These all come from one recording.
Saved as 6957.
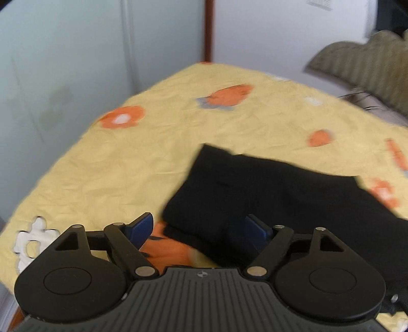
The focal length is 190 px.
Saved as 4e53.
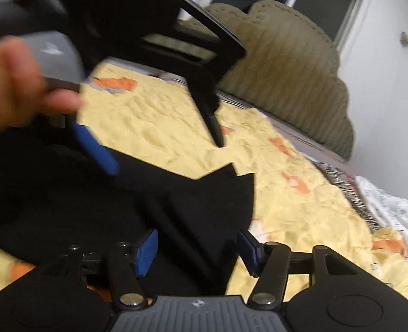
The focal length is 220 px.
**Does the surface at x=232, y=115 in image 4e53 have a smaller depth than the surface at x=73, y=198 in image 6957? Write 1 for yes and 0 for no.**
0

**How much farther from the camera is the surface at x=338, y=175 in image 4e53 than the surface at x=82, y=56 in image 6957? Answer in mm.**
350 millimetres.

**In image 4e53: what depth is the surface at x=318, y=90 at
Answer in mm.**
~1470 millimetres.

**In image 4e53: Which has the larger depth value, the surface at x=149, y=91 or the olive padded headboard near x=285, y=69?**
The olive padded headboard near x=285, y=69.

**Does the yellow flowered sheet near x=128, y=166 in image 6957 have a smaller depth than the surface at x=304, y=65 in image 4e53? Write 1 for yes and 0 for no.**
1

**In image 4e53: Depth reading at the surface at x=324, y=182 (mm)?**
~550 millimetres.

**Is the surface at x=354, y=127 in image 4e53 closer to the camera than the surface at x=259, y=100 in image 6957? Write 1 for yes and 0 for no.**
0

